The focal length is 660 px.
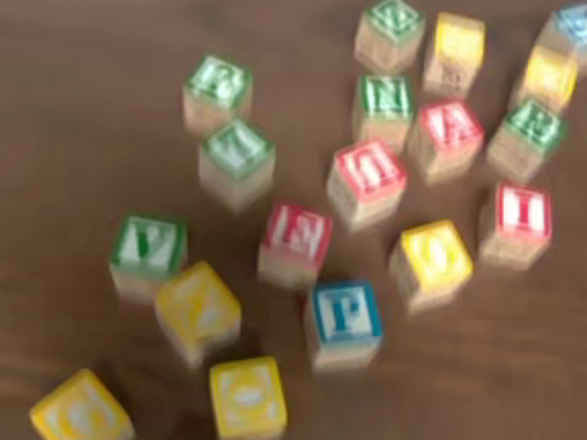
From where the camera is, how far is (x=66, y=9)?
0.43 meters

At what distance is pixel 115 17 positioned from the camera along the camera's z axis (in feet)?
1.40

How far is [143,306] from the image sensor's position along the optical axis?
1.090 ft

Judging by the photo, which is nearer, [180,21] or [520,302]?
[520,302]

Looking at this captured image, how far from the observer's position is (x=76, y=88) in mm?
396

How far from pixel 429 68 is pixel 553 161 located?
9.7 centimetres

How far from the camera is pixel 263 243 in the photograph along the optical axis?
32.4cm

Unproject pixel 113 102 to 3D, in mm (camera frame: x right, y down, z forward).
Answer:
(-106, -69, 394)

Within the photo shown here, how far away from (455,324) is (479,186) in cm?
9.2

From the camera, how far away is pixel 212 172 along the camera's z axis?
1.165ft

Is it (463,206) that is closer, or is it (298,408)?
(298,408)

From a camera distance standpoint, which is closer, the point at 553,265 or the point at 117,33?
the point at 553,265

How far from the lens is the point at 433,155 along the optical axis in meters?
0.37

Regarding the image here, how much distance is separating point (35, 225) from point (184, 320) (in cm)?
10.7

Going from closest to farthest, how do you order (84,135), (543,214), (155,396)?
(155,396), (543,214), (84,135)

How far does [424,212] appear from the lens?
37.9 cm

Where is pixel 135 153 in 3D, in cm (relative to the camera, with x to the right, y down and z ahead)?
(-8.9, -3.7, 37.7)

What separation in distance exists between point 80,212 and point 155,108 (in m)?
0.08

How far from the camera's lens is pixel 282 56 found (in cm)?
42.7

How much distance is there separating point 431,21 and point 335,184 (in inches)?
6.62

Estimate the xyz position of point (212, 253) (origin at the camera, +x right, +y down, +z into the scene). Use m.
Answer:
(-0.042, 0.018, 0.352)

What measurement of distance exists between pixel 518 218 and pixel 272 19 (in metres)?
0.21

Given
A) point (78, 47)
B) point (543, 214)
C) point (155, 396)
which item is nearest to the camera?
point (155, 396)
